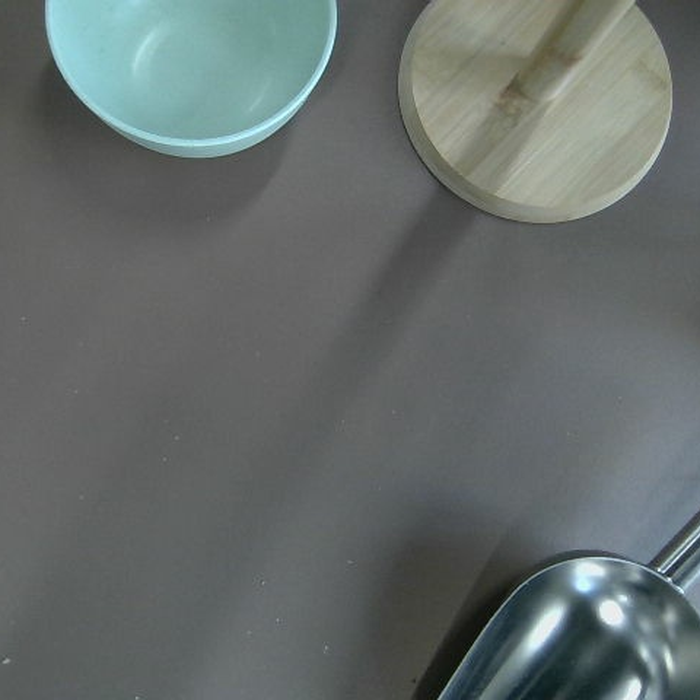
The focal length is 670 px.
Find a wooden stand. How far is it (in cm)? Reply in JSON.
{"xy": [538, 101], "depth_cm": 35.9}
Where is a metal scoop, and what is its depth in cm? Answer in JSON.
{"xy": [597, 627], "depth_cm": 31.5}
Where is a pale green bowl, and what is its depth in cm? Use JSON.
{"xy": [197, 79], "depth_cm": 36.0}
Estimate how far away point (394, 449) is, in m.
0.342
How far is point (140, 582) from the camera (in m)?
0.327
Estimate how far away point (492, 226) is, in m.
0.362
